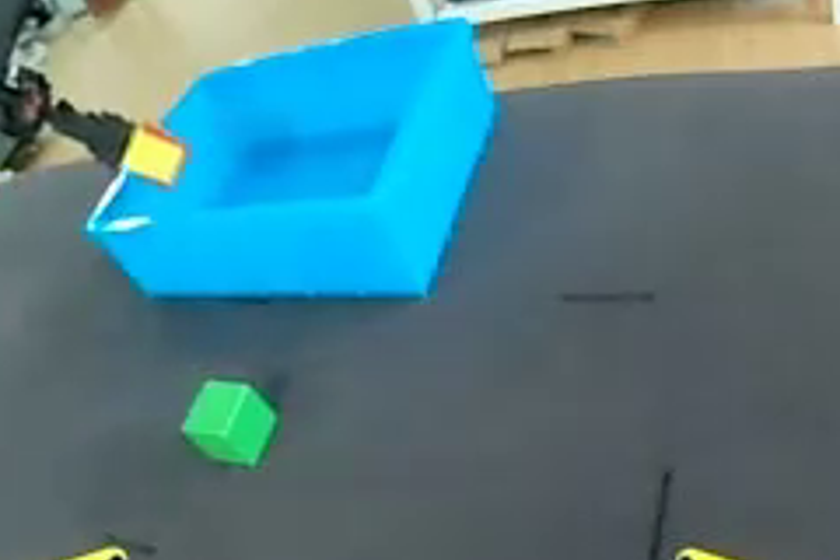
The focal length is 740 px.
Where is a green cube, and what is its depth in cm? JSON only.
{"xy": [229, 418], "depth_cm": 34.9}
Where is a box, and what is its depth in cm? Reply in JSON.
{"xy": [309, 169], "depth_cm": 51.5}
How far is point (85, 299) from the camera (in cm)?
52.9
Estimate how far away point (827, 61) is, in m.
1.438
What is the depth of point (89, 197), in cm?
64.3
